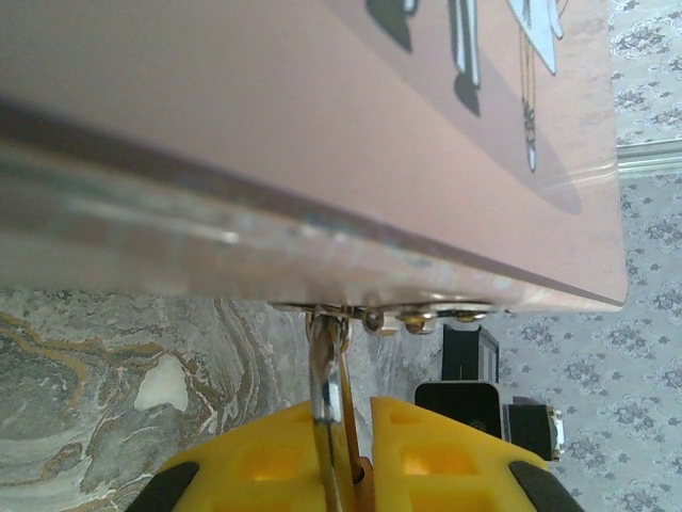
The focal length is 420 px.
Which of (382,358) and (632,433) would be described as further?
(632,433)

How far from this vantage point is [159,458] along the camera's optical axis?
0.133m

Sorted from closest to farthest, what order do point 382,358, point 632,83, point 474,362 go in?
point 382,358 < point 474,362 < point 632,83

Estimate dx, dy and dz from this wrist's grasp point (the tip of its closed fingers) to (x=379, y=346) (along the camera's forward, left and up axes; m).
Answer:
(0.214, -0.023, -0.030)

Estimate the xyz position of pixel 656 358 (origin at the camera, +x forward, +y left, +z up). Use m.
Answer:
(0.620, -0.466, -0.153)

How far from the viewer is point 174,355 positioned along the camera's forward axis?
0.139 m

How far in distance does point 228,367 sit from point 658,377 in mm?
691

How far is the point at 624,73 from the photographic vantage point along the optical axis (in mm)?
557

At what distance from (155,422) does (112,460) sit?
1.6cm

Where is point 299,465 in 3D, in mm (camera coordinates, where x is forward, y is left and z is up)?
(61, 7, -31)

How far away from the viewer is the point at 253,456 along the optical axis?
6.4 centimetres

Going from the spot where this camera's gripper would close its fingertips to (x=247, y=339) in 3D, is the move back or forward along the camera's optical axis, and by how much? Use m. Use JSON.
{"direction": "forward", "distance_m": 0.081}

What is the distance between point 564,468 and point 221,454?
71.7 cm

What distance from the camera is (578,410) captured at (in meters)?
0.640

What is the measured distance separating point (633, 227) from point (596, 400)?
0.289 m

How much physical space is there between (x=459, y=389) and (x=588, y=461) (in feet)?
1.864

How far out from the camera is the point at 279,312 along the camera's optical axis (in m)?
0.195

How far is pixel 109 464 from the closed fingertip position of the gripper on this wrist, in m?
0.077

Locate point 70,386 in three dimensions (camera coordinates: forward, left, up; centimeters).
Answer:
(10.9, 7.3, -3.4)

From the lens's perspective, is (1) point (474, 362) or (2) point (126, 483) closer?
(2) point (126, 483)

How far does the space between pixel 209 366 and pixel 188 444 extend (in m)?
0.027

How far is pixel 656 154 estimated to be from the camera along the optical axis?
68.8cm

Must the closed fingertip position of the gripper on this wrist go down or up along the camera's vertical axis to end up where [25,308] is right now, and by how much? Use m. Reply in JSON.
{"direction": "up", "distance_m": 0.022}

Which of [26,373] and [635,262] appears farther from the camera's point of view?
[635,262]

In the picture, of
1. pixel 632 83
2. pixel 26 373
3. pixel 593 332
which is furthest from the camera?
pixel 593 332

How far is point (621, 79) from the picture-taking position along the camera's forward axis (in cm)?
56.7

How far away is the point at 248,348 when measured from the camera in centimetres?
17.5
